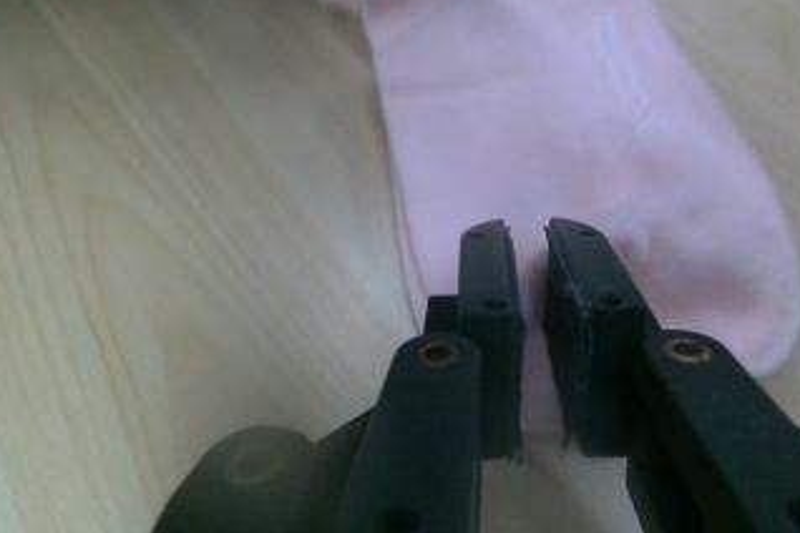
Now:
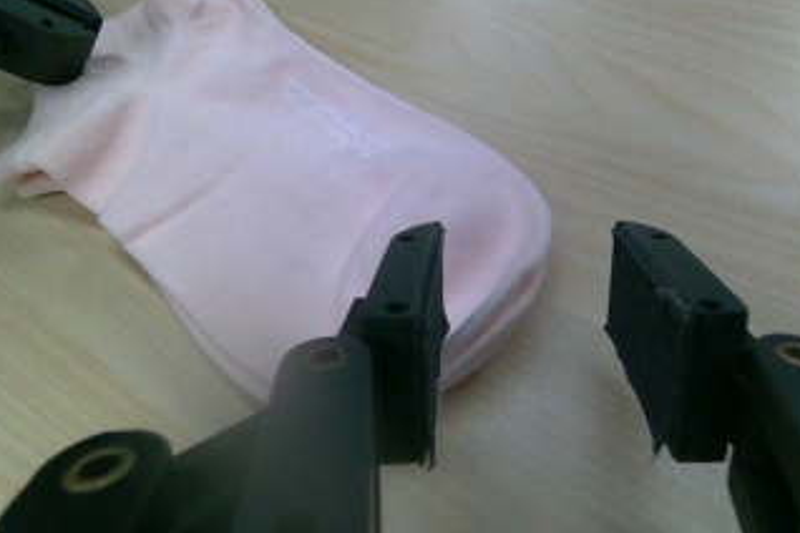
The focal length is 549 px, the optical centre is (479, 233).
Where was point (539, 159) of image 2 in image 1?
out of view
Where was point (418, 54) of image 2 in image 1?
[742, 52]
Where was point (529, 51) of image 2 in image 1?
out of view
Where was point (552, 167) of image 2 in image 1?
out of view
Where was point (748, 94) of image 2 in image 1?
out of view
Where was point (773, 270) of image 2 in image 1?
out of view
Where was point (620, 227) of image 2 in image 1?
on the gripper
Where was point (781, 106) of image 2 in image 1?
out of view
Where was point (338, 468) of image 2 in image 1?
on the gripper
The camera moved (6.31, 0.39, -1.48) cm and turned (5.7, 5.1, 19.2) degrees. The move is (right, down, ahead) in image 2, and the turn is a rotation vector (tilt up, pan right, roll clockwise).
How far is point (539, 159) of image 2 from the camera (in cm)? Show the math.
Same point in image 1: out of view, so can't triangulate
Depth ≈ 15.4 cm
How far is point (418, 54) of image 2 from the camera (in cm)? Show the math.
Same point in image 1: (742, 52)
Lens distortion: small
With the camera's turn undone = (742, 52) rotated by (-5.7, -5.1, -19.2) degrees = (618, 52)
Shift in x = 618 - 418 = 200 px
Pixels from centre = 618 - 479 = 139 px
Depth = (focal length · move right - pixels from centre · move ahead) / shift = (549 · 6.31 - 139 · (-1.48)) / 200 = (3464.19 - (-205.72)) / 200 = 3669.91 / 200 = 18.3 cm
